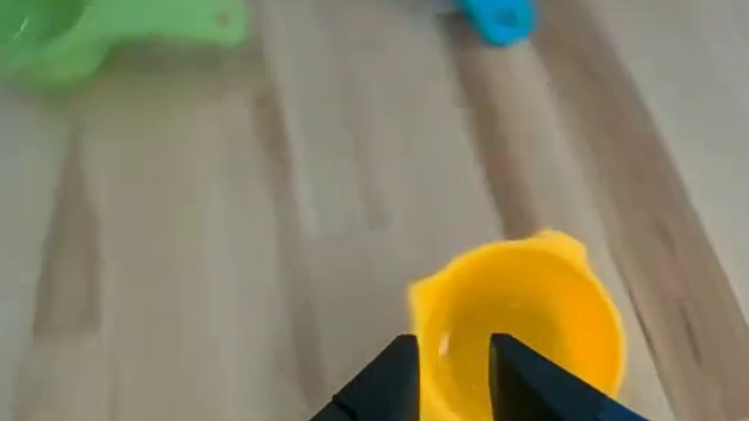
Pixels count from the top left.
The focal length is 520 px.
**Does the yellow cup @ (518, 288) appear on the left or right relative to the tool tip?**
right

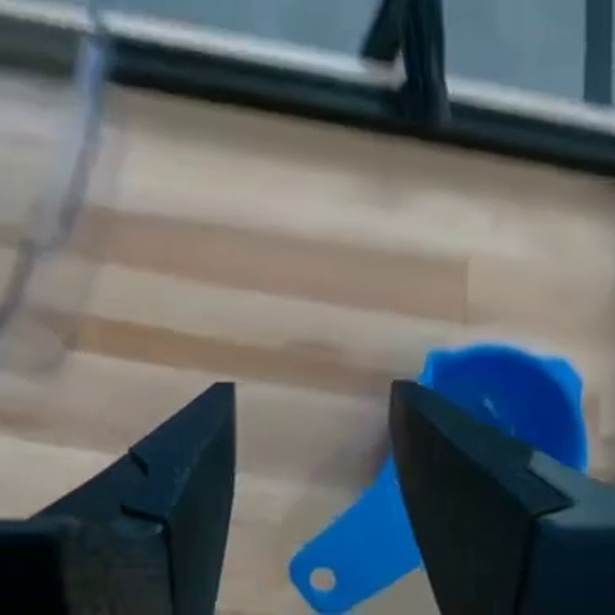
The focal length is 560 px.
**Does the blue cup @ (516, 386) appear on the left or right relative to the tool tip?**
right

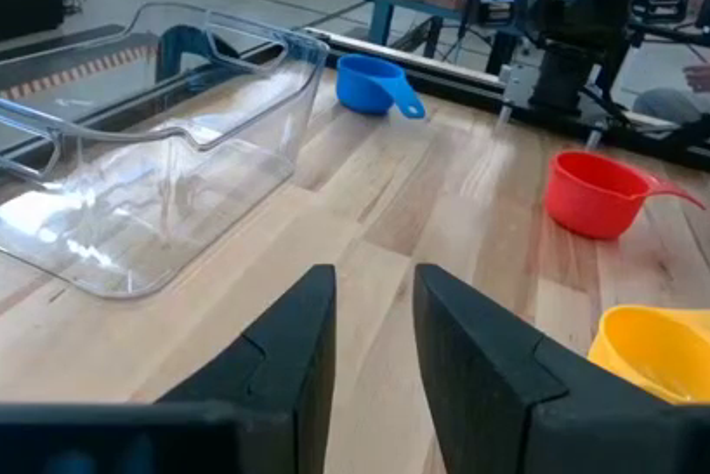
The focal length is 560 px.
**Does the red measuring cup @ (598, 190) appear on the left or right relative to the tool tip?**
right

